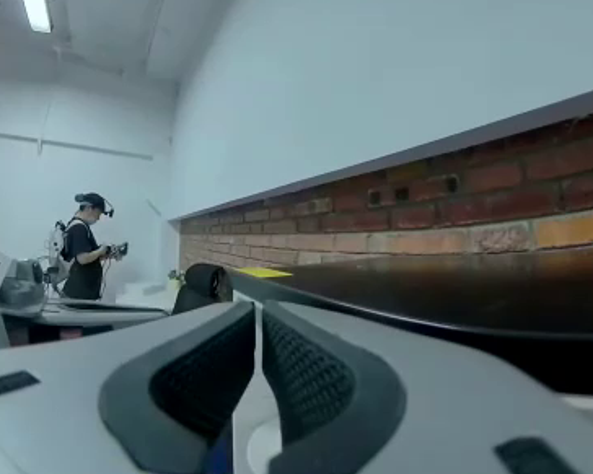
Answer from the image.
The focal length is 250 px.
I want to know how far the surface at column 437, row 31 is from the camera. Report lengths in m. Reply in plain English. Approximately 0.3 metres.
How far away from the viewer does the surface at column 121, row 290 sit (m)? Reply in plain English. It's about 1.8 metres away.
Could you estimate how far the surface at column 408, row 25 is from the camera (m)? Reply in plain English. Depth: 0.4 metres.
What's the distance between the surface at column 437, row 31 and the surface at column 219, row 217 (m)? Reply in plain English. About 1.4 metres apart.
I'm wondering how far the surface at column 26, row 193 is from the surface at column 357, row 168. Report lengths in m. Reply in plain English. I'd say 2.9 metres.
